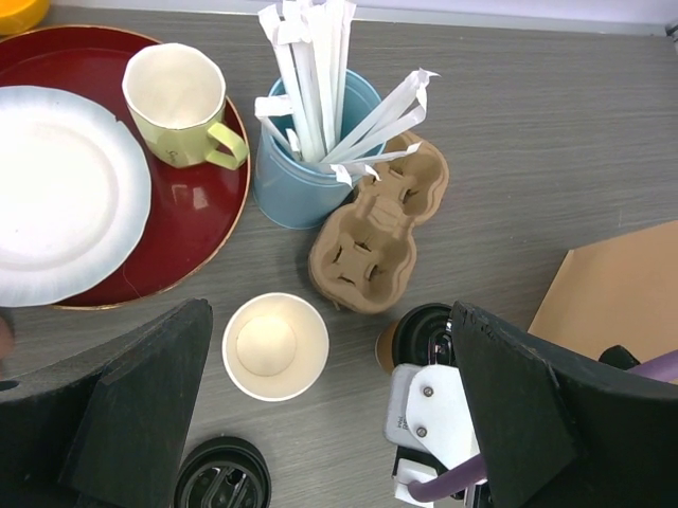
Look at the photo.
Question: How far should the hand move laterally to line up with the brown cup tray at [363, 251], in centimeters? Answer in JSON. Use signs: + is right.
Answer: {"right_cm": 3.3}

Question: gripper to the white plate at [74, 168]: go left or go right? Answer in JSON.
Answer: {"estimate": "left"}

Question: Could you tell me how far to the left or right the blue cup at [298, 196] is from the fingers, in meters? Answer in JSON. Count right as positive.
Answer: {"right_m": -0.033}

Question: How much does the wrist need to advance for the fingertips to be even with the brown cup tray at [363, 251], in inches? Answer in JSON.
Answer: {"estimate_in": 9.0}

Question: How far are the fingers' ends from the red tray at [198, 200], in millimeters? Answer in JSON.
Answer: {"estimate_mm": 343}

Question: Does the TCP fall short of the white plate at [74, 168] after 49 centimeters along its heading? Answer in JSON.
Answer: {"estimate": false}

